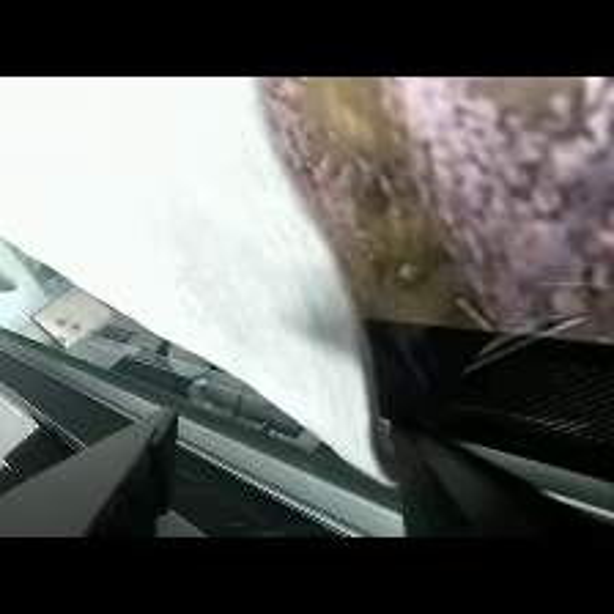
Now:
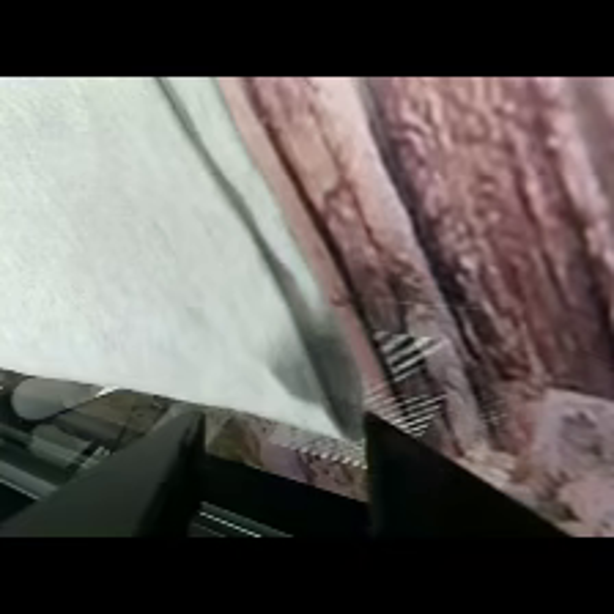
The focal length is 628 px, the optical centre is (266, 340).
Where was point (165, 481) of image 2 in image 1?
on the gripper
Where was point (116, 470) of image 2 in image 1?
on the gripper
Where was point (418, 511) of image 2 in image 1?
on the gripper
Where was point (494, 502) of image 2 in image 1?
on the gripper
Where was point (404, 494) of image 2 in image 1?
on the gripper
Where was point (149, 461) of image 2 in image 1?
on the gripper
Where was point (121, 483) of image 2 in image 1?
on the gripper
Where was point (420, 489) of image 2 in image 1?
on the gripper
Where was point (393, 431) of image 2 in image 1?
on the gripper
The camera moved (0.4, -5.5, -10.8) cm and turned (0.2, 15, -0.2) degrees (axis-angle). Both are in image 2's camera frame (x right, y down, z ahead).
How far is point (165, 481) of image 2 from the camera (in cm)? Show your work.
In image 1: it moves with the camera, so can't triangulate
Depth ≈ 15.5 cm
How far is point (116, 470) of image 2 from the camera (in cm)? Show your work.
In image 1: it moves with the camera, so can't triangulate
Depth ≈ 14.4 cm
